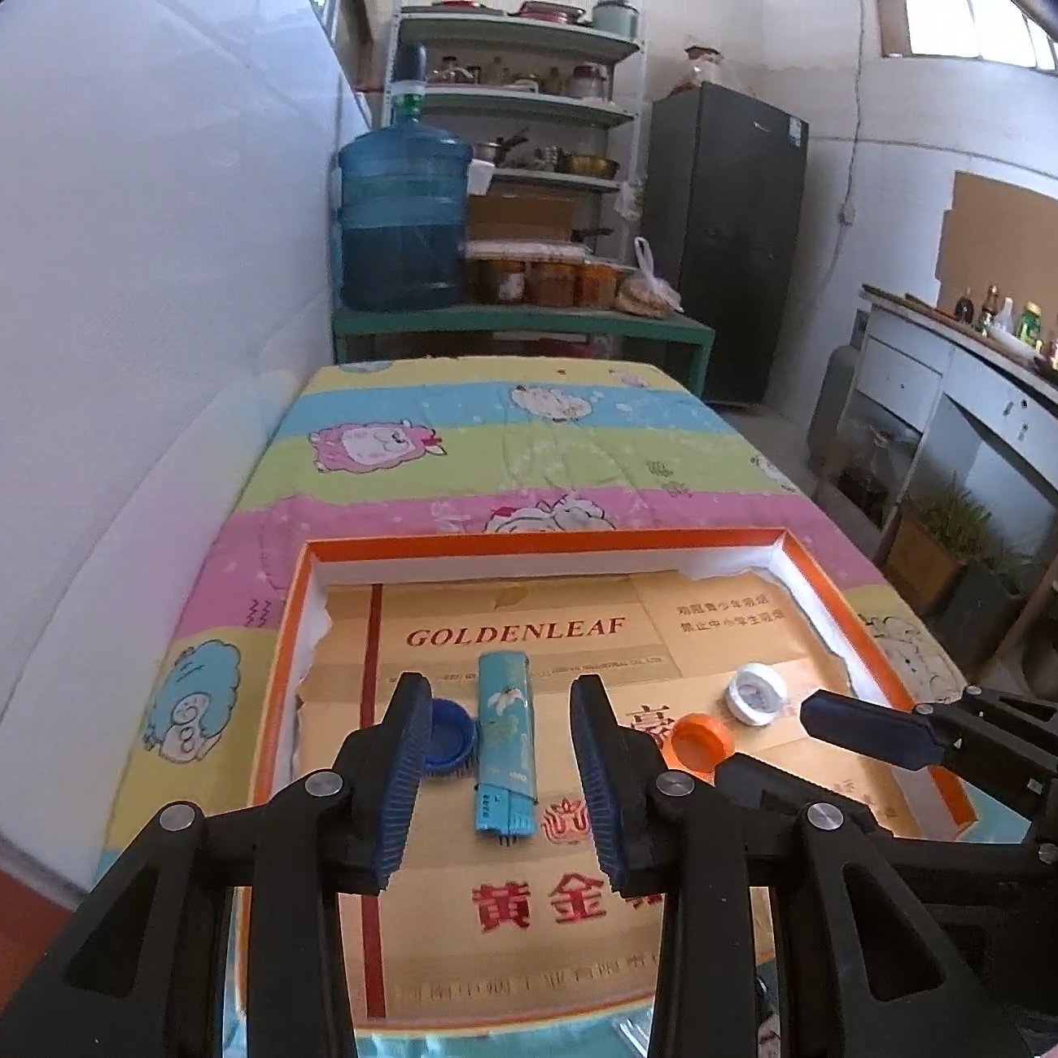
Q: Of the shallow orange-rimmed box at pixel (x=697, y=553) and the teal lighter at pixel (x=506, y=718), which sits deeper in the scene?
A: The shallow orange-rimmed box
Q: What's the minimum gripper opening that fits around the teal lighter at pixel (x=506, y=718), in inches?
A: ~0.9 inches
